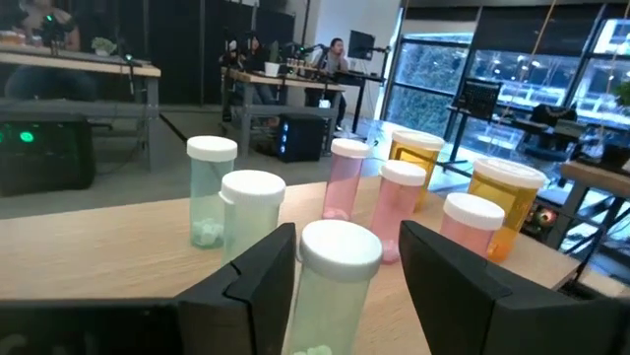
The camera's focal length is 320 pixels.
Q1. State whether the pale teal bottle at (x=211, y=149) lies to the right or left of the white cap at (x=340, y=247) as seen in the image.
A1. left

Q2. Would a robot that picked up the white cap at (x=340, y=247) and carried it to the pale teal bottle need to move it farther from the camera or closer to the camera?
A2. farther

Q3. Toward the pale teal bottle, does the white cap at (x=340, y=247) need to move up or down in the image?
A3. up

